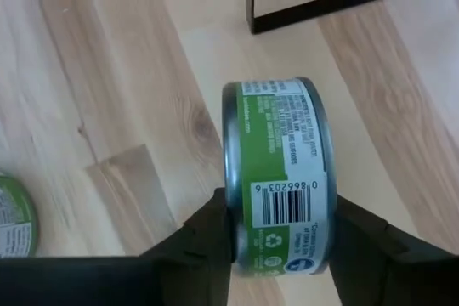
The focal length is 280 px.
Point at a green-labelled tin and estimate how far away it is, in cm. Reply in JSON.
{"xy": [280, 178], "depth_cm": 8.5}
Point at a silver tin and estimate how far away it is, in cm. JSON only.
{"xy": [231, 127], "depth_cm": 8.9}
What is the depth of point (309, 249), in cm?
9.0
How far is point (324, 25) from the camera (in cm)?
18.3
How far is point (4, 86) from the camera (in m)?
0.180
